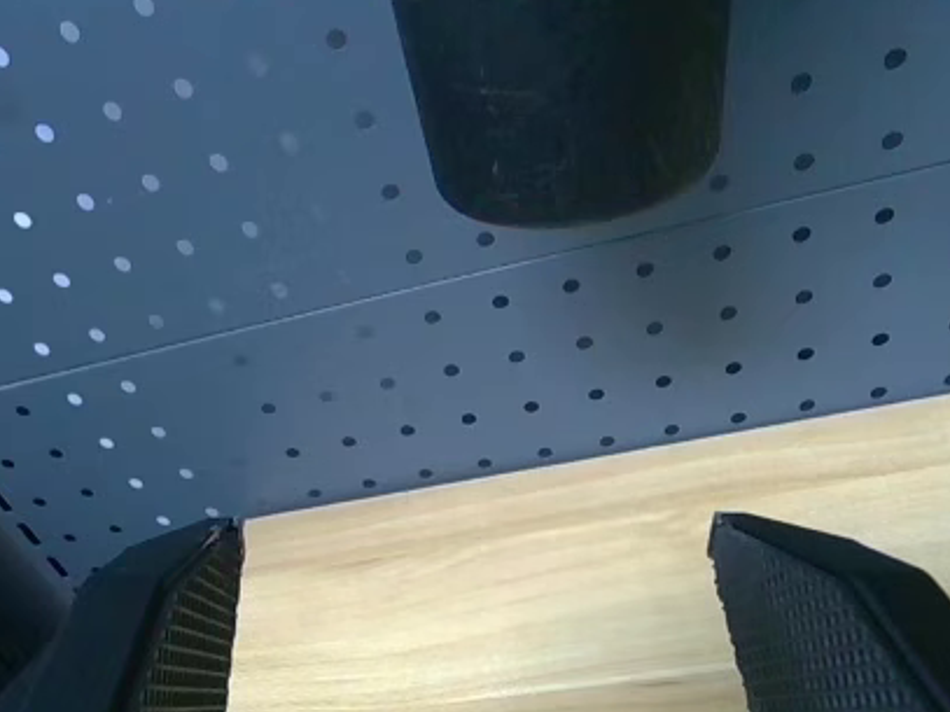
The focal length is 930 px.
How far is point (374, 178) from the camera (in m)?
0.302
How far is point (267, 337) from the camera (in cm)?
35.8
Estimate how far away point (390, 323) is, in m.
0.347
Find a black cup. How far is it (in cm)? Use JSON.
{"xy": [559, 33], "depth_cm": 17.0}
